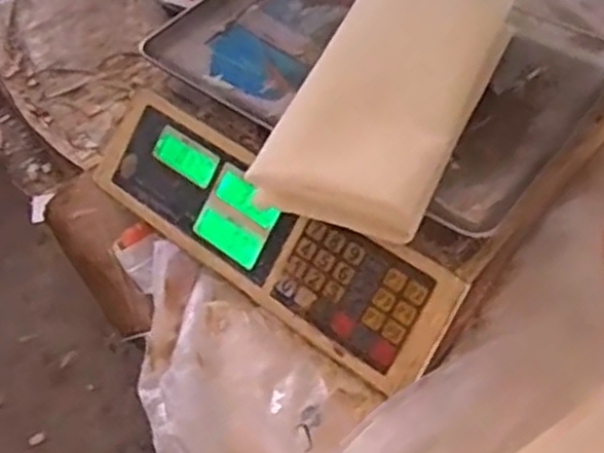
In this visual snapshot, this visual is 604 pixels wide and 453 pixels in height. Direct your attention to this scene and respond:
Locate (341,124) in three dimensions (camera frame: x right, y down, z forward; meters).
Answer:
(0.026, -0.067, 0.486)

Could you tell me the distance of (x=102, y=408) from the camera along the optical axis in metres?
1.059

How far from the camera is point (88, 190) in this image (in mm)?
678

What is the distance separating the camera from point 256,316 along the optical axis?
57.4 cm

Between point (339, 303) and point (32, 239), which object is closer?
point (339, 303)

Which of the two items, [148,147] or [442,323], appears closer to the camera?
[442,323]

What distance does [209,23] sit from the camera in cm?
63.4

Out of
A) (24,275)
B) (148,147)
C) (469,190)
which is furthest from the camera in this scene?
(24,275)

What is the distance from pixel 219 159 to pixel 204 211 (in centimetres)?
4.3

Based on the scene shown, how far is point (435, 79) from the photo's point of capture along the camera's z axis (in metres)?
0.488

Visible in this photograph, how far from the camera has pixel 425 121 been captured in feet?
1.574

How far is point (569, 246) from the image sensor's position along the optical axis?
58.6 cm

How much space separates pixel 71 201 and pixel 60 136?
0.098 m

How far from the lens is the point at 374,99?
1.599ft

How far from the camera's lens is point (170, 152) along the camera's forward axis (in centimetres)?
61.8

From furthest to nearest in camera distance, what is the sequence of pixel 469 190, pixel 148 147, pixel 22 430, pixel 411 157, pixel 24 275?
pixel 24 275 > pixel 22 430 > pixel 148 147 > pixel 469 190 > pixel 411 157

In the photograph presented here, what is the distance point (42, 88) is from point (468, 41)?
477 mm

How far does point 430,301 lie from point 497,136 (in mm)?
139

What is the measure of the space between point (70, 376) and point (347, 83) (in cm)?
75.0

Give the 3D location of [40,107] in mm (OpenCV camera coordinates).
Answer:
(-277, -127, 779)

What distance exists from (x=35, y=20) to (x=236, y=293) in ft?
1.506

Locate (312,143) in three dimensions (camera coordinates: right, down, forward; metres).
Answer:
(0.007, -0.055, 0.485)
